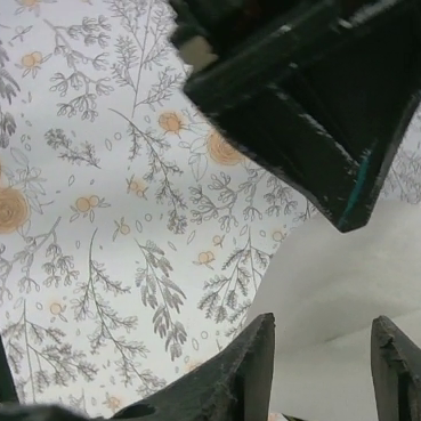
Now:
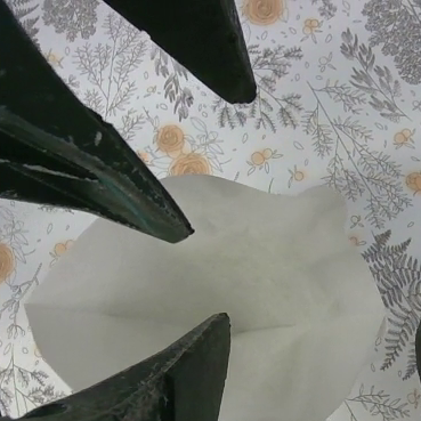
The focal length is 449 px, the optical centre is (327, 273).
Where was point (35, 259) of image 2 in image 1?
[54, 211]
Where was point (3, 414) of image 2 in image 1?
[13, 370]
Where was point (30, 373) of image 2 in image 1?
[44, 330]
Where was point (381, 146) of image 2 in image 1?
[415, 147]
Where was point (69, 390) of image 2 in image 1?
[88, 350]
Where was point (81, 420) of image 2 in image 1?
on the gripper
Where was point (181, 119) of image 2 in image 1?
hidden
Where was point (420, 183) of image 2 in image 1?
out of view
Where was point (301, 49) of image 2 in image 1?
hidden
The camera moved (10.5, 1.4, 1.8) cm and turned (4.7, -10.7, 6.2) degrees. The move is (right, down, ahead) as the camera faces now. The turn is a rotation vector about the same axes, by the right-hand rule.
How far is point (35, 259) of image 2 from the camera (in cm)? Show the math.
Match in image 1: (54, 211)
Lens distortion: small
Corrected for the turn = (54, 211) rotated by (-4.7, 10.7, -6.2) degrees = (157, 275)
Disparity in x = 157 - 35 = 122 px
Pixels from centre = 157 - 327 = -170 px
Depth = (focal length × move right - pixels from centre × move ahead) / disparity = (449 × 10.5 - (-170) × 1.8) / 122 = (4714.5 - (-306)) / 122 = 5020.5 / 122 = 41.2 cm
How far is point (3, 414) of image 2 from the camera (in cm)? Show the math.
Match in image 1: (13, 370)
Lens distortion: too large to triangulate
Depth ≈ 39.2 cm
